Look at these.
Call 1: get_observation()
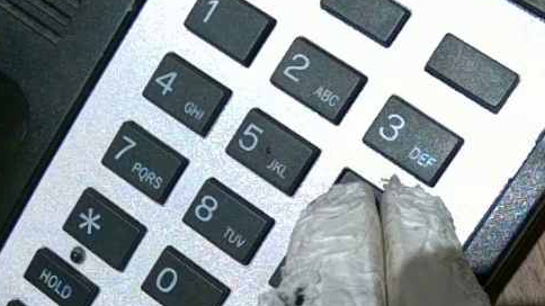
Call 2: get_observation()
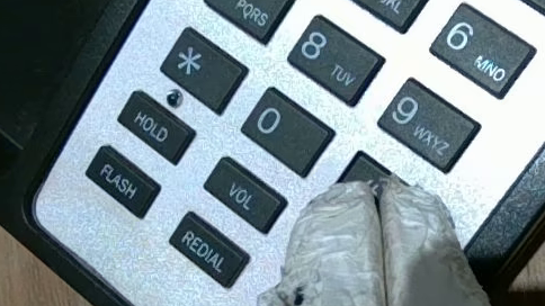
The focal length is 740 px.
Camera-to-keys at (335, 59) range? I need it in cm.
12.2 cm
